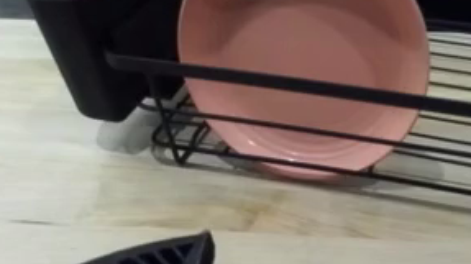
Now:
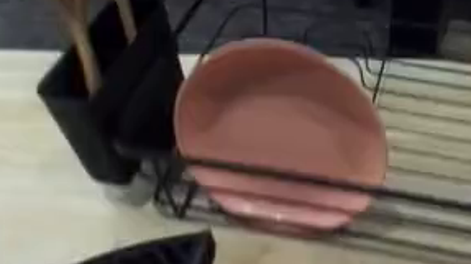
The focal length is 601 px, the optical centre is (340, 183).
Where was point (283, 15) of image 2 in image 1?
hidden
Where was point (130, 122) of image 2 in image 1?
[130, 43]
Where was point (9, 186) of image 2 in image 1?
out of view
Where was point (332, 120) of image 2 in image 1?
[364, 31]
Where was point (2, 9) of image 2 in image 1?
hidden
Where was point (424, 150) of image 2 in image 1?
hidden
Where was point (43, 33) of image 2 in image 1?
hidden
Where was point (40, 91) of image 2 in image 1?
out of view
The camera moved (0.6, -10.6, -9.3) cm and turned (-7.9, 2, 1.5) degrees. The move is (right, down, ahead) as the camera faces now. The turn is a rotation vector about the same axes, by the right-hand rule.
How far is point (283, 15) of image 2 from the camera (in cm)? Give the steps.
Same point in image 1: hidden, so can't triangulate
Estimated depth ≈ 235.6 cm
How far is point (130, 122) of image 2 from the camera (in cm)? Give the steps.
Same point in image 1: (130, 43)
Lens distortion: small
Without the rotation = (130, 43) rotated by (7.9, -2, -1.5) degrees = (92, -44)
Shift in y = -44 − 122 = -166 px
Pixels from centre = -44 − 183 = -227 px
Depth = (focal length × move down − pixels from centre × move ahead) / shift = (601 × (-10.6) − (-227) × (-9.3)) / (-166) = (-6370.6 − 2111.1) / (-166) = -8481.7 / (-166) = 51.1 cm
